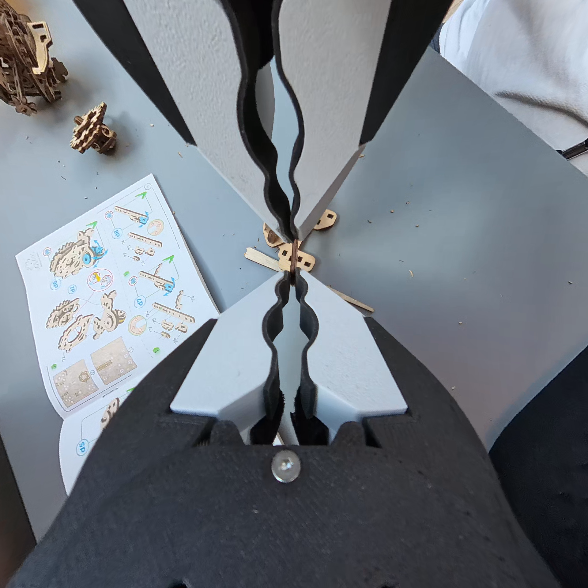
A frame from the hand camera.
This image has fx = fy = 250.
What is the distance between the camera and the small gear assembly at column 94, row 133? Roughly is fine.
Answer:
8 inches
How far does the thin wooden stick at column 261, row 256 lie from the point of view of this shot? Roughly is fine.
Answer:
7 inches
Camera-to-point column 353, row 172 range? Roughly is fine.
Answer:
8 inches
